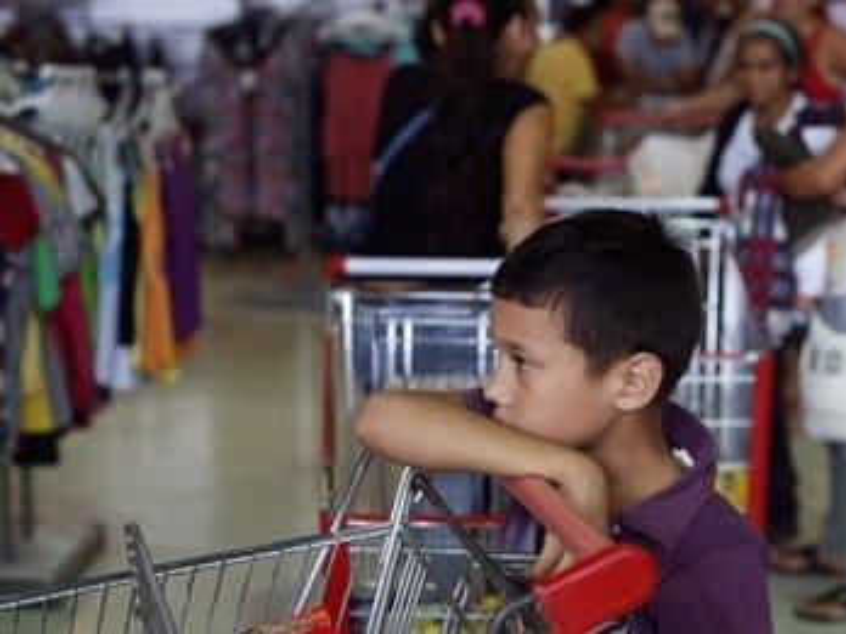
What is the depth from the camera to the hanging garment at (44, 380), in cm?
623.2
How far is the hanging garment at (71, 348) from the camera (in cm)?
643.5
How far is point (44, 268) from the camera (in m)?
6.085
